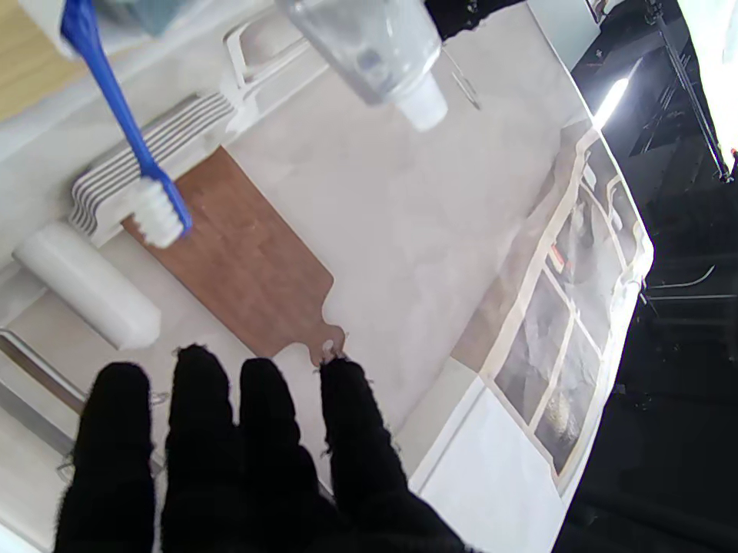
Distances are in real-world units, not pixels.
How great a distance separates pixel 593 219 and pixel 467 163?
436 mm

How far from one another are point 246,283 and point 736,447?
298.8cm

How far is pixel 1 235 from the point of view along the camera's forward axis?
1.296ft

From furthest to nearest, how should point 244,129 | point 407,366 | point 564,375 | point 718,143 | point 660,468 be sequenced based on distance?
point 660,468 → point 718,143 → point 564,375 → point 407,366 → point 244,129

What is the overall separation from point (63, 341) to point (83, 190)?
6.61 inches

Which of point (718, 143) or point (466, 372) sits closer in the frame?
point (466, 372)

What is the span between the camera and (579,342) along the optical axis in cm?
93.5

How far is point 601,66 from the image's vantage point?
3.405 meters

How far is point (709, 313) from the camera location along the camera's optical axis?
10.135 feet

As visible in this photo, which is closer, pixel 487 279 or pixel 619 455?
pixel 487 279

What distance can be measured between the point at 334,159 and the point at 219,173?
7.28 inches

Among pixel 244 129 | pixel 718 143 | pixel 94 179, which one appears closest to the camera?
pixel 94 179

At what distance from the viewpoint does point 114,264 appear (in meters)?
0.460

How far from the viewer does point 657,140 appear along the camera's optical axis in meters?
3.535

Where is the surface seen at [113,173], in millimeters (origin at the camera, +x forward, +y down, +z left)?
(447, -117, 289)

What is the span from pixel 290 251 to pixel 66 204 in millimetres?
266

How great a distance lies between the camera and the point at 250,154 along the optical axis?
556mm

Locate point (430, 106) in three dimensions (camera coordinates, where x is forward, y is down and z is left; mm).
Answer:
(173, -68, -24)

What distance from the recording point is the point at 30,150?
0.402 metres

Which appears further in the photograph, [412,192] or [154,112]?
[412,192]

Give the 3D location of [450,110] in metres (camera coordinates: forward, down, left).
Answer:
(0.807, -0.308, -0.148)

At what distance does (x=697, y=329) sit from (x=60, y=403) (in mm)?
3786

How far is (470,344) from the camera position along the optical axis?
29.21 inches
